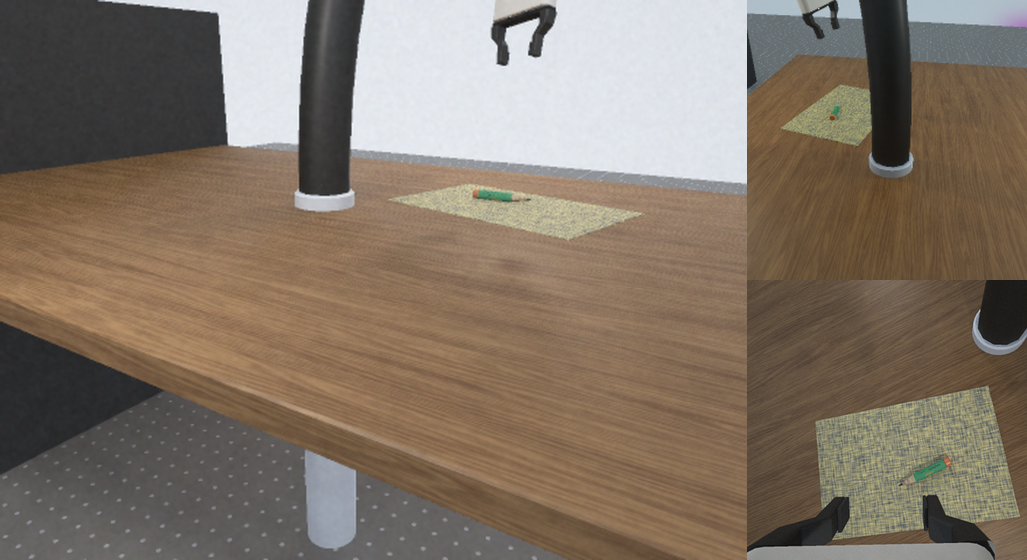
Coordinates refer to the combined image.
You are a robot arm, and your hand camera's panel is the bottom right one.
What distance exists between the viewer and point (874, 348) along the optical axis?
41.4 cm

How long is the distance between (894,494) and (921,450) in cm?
8.4

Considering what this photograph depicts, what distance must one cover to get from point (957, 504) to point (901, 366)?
0.832 feet

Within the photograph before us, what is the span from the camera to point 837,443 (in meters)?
0.401

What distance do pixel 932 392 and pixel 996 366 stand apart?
0.384 feet

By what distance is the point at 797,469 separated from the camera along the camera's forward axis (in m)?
0.416

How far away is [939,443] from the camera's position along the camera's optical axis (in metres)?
0.348

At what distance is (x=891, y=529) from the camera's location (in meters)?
0.348

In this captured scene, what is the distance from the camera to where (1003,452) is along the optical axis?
1.038 ft

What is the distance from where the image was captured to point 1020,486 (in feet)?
0.992

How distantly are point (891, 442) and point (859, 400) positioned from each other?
98 mm

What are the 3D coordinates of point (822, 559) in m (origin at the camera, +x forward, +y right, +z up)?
(0.082, -0.023, -0.051)

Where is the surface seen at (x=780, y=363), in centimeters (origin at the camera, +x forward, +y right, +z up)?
(46.9, -21.2, 11.4)

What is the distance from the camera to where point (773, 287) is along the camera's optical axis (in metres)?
0.511

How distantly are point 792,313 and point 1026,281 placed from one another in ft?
1.472

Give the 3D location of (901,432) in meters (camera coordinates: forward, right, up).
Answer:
(0.370, 0.027, -0.023)

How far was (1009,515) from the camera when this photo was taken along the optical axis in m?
0.300
